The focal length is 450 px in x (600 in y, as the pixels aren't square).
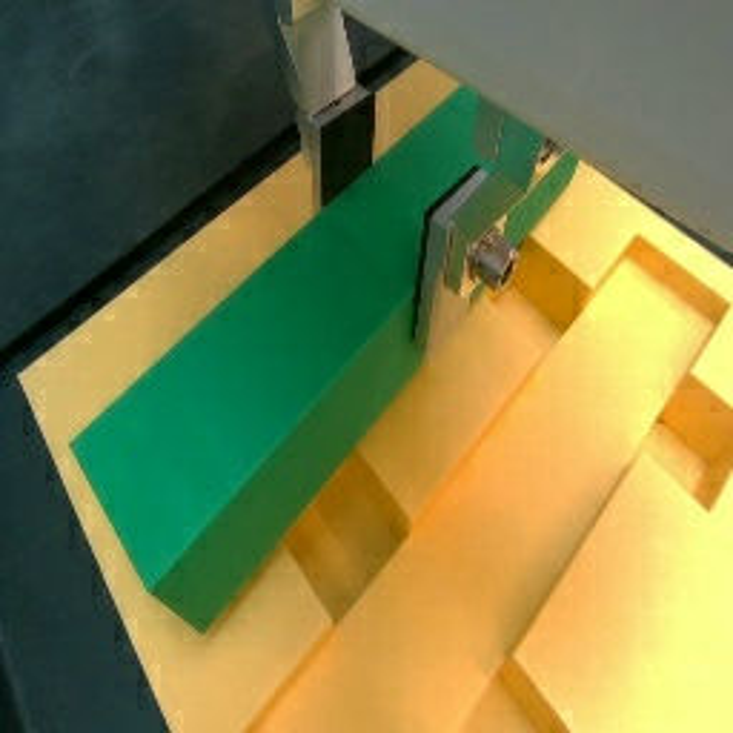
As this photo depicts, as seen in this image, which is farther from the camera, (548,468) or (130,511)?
(548,468)

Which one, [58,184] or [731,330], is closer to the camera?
[731,330]

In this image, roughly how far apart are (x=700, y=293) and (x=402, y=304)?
0.14 meters

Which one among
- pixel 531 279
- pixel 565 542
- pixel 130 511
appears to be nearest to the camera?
pixel 130 511

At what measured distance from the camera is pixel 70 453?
156 mm

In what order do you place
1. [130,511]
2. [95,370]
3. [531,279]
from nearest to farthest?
[130,511]
[95,370]
[531,279]

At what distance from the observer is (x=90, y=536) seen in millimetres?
144

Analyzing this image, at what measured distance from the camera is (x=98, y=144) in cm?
24.6

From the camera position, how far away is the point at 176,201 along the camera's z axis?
26.9 cm

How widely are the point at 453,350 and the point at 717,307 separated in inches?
4.22

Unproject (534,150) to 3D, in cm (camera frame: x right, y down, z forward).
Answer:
(3.7, -3.5, 9.4)

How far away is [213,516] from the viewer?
0.10 meters

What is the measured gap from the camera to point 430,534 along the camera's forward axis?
149 mm

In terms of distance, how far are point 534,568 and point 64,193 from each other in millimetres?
265

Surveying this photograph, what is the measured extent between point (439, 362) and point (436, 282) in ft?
0.18

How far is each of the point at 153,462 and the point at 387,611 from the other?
0.261 ft

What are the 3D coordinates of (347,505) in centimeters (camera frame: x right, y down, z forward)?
(-0.4, 3.8, 17.0)

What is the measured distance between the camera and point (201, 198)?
10.85 inches

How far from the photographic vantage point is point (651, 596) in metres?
0.13

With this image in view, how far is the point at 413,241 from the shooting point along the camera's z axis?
0.13 m

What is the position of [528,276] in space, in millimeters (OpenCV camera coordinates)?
(75, -31, 198)

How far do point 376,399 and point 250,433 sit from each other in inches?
1.74

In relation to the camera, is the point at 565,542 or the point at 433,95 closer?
the point at 565,542
